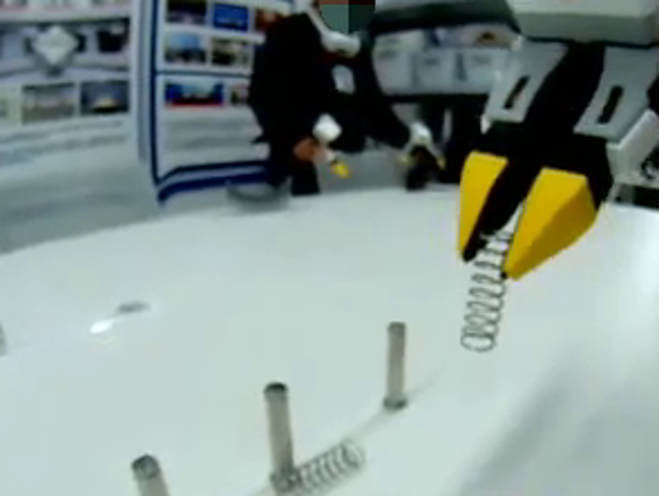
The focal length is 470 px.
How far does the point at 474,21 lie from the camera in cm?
246.6

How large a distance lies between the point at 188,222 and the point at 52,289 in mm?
496

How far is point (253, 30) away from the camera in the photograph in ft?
8.317

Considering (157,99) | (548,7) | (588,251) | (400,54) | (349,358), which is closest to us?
(548,7)

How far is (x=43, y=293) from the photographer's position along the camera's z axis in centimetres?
55.5

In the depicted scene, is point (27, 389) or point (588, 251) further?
point (588, 251)

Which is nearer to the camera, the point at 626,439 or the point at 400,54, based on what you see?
the point at 626,439

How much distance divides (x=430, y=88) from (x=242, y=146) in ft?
3.691

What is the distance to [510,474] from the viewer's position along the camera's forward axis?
22.2 cm

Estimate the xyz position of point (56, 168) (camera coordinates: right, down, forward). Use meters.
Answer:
(-1.236, -0.386, 1.882)

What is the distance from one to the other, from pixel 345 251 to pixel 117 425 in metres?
0.507

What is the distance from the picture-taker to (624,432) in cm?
24.5

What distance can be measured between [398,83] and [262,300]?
257.5cm

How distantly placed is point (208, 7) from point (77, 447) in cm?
254.8

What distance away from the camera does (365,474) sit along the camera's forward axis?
9.11 inches

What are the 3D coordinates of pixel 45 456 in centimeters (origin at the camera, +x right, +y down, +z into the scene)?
(-17.9, 12.3, 23.4)

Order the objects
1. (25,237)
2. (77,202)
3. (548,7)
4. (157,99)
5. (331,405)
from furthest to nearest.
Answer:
(157,99) → (77,202) → (25,237) → (331,405) → (548,7)

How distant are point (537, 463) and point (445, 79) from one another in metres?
2.587

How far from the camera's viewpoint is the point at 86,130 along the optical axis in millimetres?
1954

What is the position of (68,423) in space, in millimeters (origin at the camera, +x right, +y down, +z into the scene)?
(-180, 113, 271)

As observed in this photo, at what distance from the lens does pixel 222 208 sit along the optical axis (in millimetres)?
1223

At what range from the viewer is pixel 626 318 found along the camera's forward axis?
0.436 m

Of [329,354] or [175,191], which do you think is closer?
[329,354]
